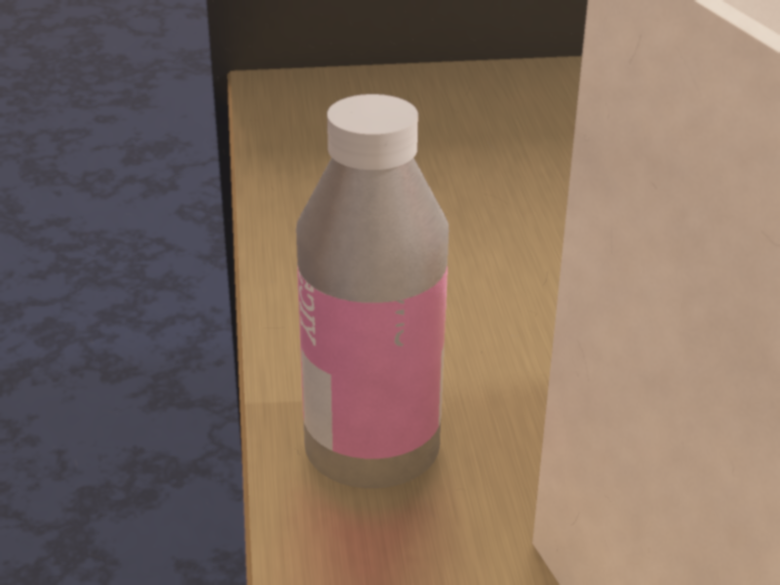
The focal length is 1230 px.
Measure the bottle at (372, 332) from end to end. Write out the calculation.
True span ~ 14.9 cm
Endpoints: (372, 95), (372, 487)
Span in the image = 487 - 95 = 392 px
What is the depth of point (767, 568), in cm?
30.3
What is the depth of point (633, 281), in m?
0.337
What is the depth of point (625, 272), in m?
0.340
